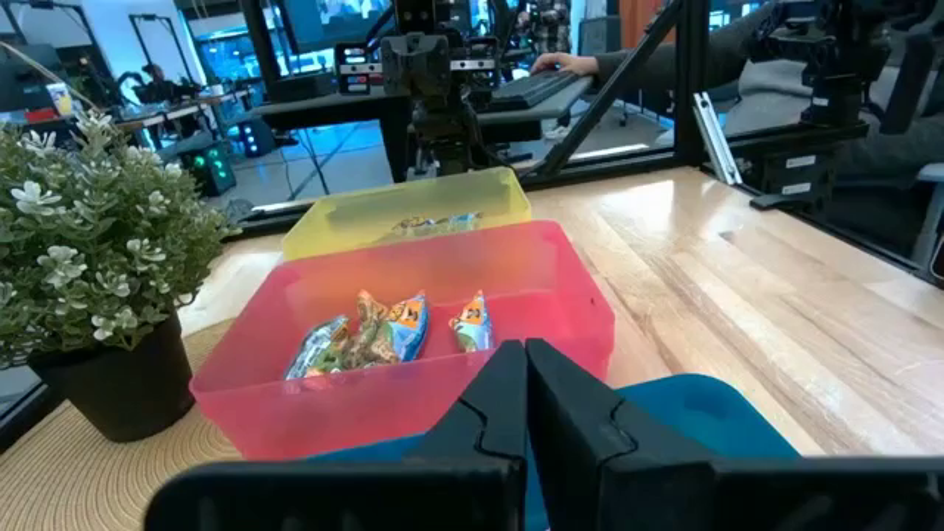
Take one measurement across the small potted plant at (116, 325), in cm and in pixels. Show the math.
Actual span ≈ 22.0 cm
Endpoints: (116, 130), (116, 440)
Span in pixels = 440 − 130 = 310 px
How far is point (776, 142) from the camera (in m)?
0.741
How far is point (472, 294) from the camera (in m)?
0.450
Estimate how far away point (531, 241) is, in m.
0.431
